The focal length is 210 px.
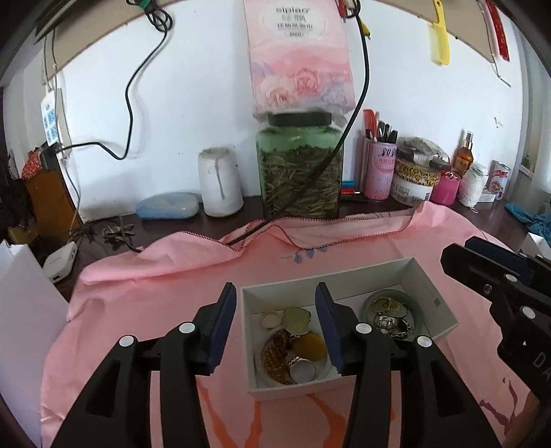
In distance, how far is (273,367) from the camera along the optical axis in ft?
0.494

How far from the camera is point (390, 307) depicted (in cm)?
18.2

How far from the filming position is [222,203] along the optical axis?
0.353 metres

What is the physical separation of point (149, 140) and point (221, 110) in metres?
0.158

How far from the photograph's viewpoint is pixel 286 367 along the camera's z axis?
0.150 metres

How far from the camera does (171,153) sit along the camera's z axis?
358 mm

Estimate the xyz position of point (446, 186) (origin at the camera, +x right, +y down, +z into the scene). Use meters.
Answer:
(0.369, -0.104, 0.343)

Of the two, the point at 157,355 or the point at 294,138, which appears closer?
the point at 157,355

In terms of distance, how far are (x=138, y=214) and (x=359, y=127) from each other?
48.7 centimetres

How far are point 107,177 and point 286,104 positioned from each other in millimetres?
427

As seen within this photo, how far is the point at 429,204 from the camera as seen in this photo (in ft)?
0.991

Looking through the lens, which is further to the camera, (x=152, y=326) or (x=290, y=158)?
(x=290, y=158)

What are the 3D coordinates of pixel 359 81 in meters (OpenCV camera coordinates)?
(0.154, -0.285, 0.296)

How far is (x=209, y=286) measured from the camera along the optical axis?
0.241 meters

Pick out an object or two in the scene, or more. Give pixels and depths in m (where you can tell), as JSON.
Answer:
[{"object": "pink cloth", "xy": [155, 296], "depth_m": 0.227}, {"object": "white open box", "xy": [444, 310], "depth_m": 0.143}, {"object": "white roll", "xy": [219, 186], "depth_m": 0.335}, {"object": "black cable", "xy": [310, 179]}, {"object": "blue case", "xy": [167, 206], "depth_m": 0.380}, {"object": "gold ring", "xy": [269, 319]}]

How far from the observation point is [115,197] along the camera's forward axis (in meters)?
0.394

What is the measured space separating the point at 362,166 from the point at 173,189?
390 mm

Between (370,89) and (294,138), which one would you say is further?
(370,89)
